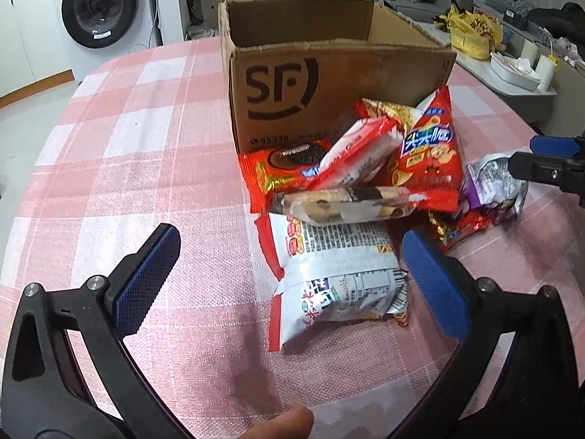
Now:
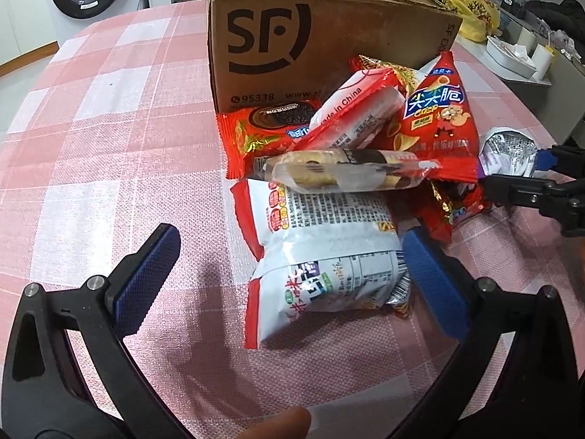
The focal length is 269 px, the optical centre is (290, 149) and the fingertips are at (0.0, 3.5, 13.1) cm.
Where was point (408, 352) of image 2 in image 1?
[409, 357]
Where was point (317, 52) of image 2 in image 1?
[324, 98]
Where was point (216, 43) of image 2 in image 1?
[236, 95]
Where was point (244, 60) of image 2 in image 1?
[261, 109]
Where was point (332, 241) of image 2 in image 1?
[338, 262]
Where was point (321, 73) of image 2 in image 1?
[329, 115]
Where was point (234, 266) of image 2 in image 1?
[258, 286]
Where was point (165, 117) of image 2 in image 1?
[190, 156]
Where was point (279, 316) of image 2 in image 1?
[297, 323]
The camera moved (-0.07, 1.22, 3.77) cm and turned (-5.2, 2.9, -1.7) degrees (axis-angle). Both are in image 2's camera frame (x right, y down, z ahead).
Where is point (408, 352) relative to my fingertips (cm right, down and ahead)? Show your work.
Same point in image 1: (409, 357)
Lens distortion: too large to triangulate
Depth by eye ≈ 14.0 cm
Right of the camera ≈ 8.7 cm
Down from the camera ≈ 15.0 cm
Offset = (right, down, depth) - fingertips = (8.7, 15.0, 14.0) - (0.0, 3.5, 13.1) = (8.7, 11.5, 0.9) cm
Would closing now pinch that exact spot? no
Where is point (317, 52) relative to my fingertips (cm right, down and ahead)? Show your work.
Same point in image 1: (324, 98)
Lens distortion: too large to triangulate
Depth by eye ≈ 24.4 cm
Right of the camera ≈ 2.5 cm
Down from the camera ≈ -9.2 cm
Offset = (right, down, depth) - fingertips = (2.5, -9.2, 24.4) - (0.0, 3.5, 13.1) = (2.5, -12.7, 11.3) cm
Would closing now pinch that exact spot? no
